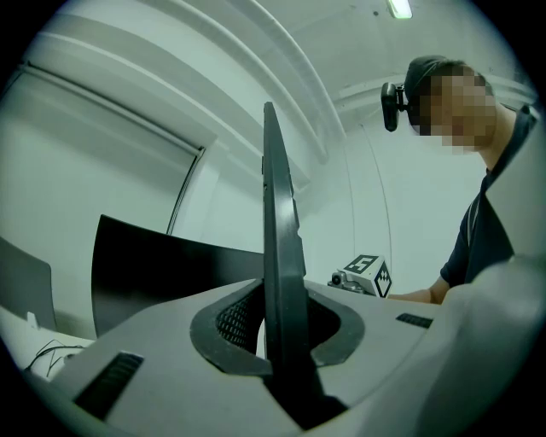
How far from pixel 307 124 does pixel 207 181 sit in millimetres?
830

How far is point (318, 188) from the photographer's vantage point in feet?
4.25

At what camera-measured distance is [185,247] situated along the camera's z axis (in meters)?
0.31

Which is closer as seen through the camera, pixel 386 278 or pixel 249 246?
pixel 386 278

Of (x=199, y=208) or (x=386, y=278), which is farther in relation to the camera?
(x=199, y=208)

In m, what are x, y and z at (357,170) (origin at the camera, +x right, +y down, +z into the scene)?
(0.816, -0.465, 1.082)

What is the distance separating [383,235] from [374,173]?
1.854 ft

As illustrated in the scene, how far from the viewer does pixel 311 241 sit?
3.798ft

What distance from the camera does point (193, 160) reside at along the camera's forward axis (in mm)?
710

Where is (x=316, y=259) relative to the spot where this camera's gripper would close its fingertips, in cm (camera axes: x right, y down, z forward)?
(37.7, 31.6, 95.8)

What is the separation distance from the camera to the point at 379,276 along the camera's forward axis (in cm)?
15.6

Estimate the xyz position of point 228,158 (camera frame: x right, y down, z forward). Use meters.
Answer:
(-0.290, -0.386, 0.763)

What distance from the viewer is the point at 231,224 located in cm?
75.0

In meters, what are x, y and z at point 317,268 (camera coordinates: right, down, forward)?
(0.384, 0.435, 1.032)

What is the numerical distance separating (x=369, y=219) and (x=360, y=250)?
26.5 cm

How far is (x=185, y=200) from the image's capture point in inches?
23.05

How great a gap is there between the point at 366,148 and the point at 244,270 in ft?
5.02

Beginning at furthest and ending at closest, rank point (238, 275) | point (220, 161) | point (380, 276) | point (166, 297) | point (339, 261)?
point (339, 261)
point (220, 161)
point (238, 275)
point (166, 297)
point (380, 276)

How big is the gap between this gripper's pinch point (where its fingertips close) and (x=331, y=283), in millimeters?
162

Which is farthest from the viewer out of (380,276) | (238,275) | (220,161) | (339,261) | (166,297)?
(339,261)

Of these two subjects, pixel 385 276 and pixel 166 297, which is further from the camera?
pixel 166 297

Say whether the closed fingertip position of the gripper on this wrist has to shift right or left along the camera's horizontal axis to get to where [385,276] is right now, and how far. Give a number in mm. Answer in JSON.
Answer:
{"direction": "right", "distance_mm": 180}

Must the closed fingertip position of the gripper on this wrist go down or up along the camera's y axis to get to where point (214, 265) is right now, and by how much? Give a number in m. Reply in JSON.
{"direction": "down", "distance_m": 0.101}

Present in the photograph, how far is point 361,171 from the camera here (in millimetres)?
1054

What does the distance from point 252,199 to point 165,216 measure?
553 mm

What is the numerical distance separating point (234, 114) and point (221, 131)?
0.424 ft

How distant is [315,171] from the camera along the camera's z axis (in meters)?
1.37
